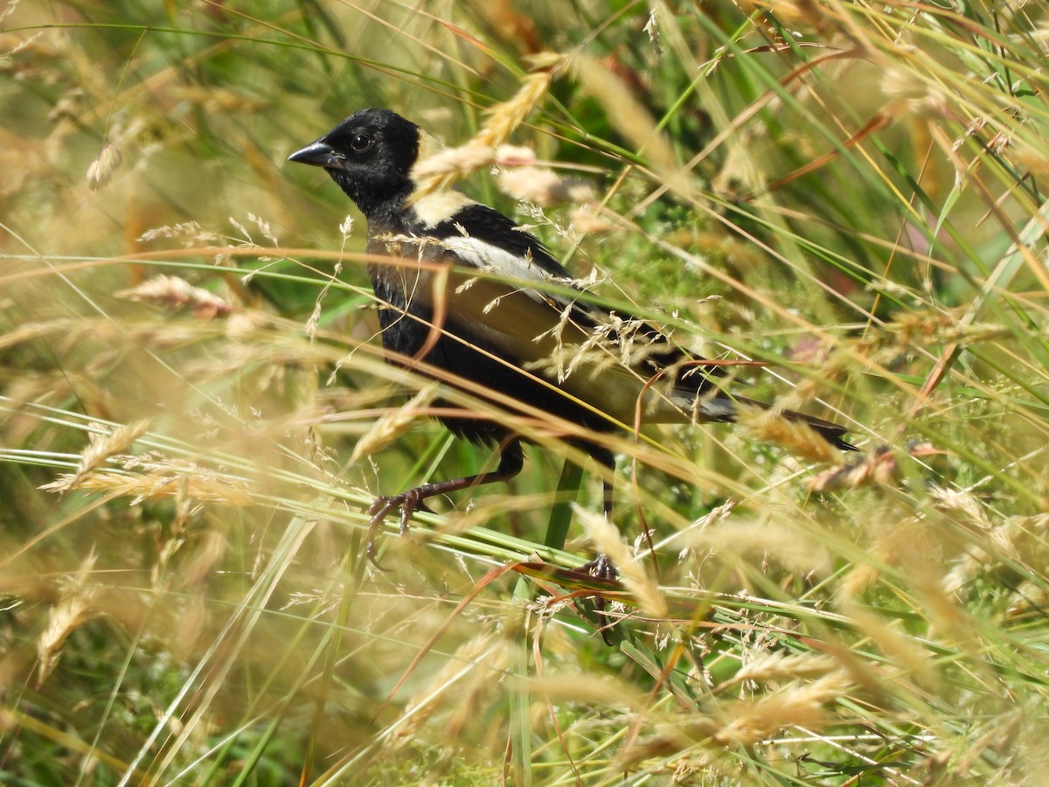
How long is the bird, in cm? Reply in plain English.
Taking its longest dimension, the bird measures about 16 cm.
